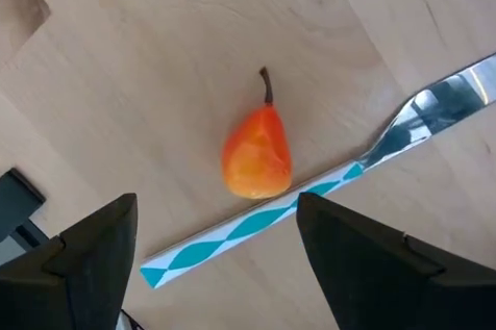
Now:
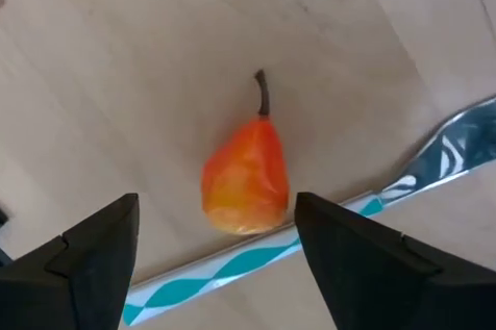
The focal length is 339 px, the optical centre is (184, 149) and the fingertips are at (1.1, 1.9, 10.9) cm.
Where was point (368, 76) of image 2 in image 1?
[345, 66]
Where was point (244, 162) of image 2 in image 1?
[254, 141]
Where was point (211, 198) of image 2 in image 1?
[228, 170]
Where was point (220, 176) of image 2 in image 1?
[235, 152]
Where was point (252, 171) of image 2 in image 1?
[261, 147]
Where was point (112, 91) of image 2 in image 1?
[139, 85]
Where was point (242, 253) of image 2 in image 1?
[251, 216]
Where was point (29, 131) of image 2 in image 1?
[68, 121]
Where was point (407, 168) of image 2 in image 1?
[380, 138]
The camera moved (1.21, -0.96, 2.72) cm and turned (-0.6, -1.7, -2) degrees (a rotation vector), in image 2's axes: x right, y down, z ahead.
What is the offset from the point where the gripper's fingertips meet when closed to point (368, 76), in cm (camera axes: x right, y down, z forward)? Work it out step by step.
In image 1: (345, 66)
Lens distortion: small
With the camera's turn undone = (345, 66) rotated by (0.6, 1.7, 2) degrees = (361, 67)
Parallax in y = 67 - 76 = -9 px, too small to triangulate
Depth ≈ 10.8 cm
Right of the camera = (x - centre x) · depth / focal length = (368 - 184) · 10.8 / 339 = 5.9 cm
Down from the camera = (y - centre y) · depth / focal length = (76 - 149) · 10.8 / 339 = -2.3 cm
From the fingertips = (right, down, depth) - fingertips = (5.9, -2.3, 10.8) - (1.1, 1.9, 10.9) = (4.8, -4.2, -0.1) cm
Between the fingers? no
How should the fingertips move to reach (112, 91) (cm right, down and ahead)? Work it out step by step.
In image 1: (139, 85)
Lens distortion: small
With the camera's turn undone = (139, 85) rotated by (0.6, 1.7, 2) degrees = (151, 80)
Parallax in x = 151 - 112 = 39 px
Pixels from centre = 151 - 184 = -33 px
Depth = (focal length · move right - pixels from centre · move ahead) / parallax = (339 · 1.21 - (-33) · 2.72) / 39 = (410.19 - (-89.76)) / 39 = 499.95 / 39 = 12.8 cm
Right of the camera = (x - centre x) · depth / focal length = (112 - 184) · 12.8 / 339 = -2.7 cm
Down from the camera = (y - centre y) · depth / focal length = (91 - 149) · 12.8 / 339 = -2.2 cm
From the fingertips = (right, down, depth) - fingertips = (-2.7, -2.2, 12.8) - (1.1, 1.9, 10.9) = (-3.8, -4.1, 1.9) cm
Between the fingers? no
